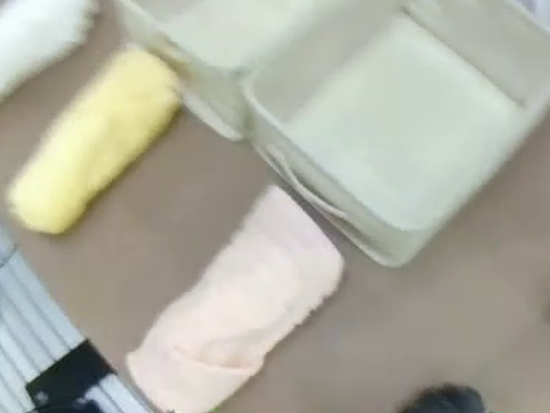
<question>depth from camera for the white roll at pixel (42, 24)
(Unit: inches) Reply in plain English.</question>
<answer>From the viewpoint of this photo, the white roll at pixel (42, 24) is 22.3 inches away.</answer>
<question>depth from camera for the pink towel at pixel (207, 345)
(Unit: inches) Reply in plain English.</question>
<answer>From the viewpoint of this photo, the pink towel at pixel (207, 345) is 18.9 inches away.</answer>
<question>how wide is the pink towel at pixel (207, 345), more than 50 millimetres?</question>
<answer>yes</answer>
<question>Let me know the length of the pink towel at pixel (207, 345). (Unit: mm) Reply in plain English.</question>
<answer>A ruler laid along the pink towel at pixel (207, 345) would read about 233 millimetres.</answer>
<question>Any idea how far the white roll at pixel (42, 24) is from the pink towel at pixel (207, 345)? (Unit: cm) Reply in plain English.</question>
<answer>Taking depth into account, the white roll at pixel (42, 24) and the pink towel at pixel (207, 345) are 46.3 centimetres apart.</answer>
